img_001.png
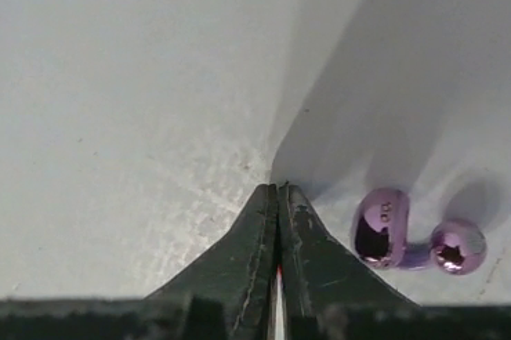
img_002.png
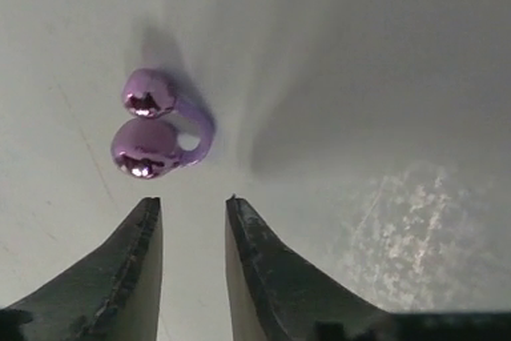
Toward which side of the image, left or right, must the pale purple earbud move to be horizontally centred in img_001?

left

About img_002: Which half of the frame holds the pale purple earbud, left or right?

left

